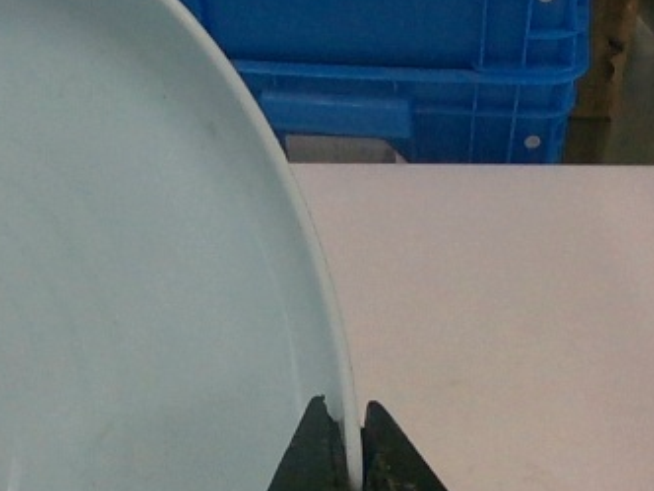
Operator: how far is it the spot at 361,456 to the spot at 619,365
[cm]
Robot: 35.0 cm.
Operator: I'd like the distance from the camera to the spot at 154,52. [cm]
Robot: 11.1 cm.
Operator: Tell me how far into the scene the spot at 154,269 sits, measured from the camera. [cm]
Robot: 11.6 cm.
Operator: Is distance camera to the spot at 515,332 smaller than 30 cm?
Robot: No.
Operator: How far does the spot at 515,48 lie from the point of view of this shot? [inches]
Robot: 20.0 in.
